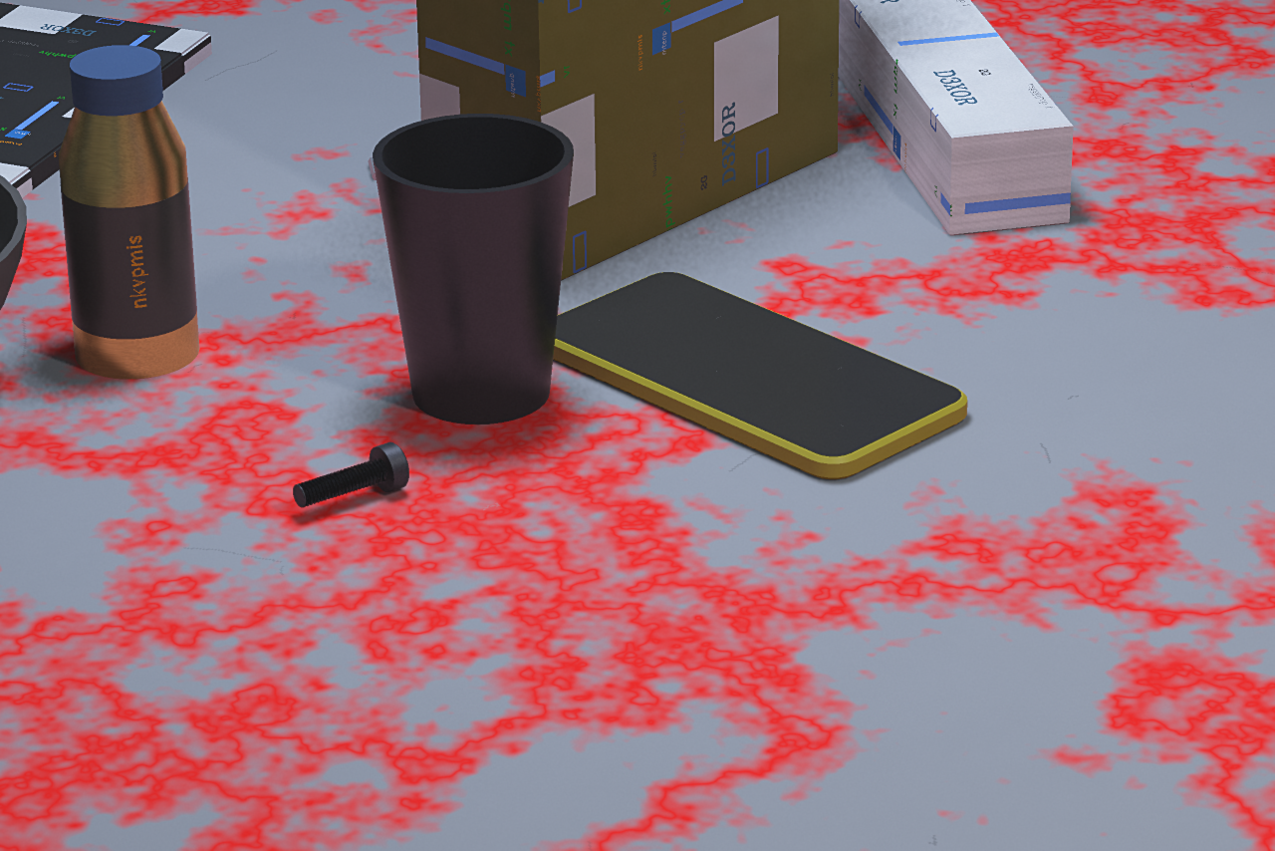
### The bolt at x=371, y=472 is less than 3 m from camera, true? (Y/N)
Y.

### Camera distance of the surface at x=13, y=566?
1.25 m.

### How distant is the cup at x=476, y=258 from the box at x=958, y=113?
0.24 m.

